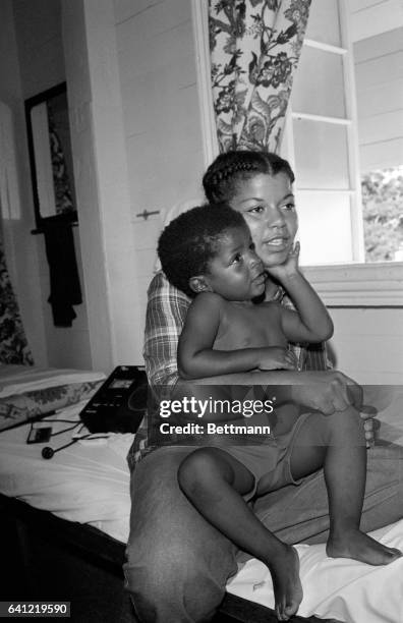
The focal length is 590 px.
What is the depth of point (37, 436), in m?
1.869
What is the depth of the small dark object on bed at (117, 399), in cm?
185.7
